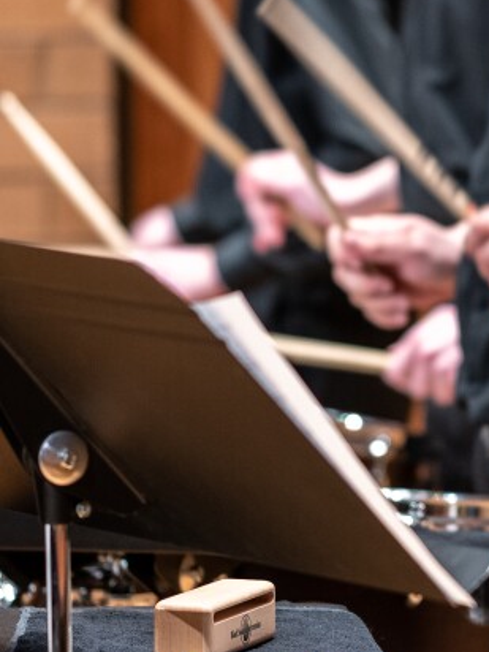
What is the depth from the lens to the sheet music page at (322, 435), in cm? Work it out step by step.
Edge pixels: (213, 300), (447, 603)
True size across the line of sight ≈ 25.3 cm
Apparent size = sqrt((447 - 213)^2 + (603 - 300)^2) = 383 px
Focal length ≈ 8590 px
Depth = focal length * true size / apparent size = 8590 * 25.3 / 383 = 567.4 cm
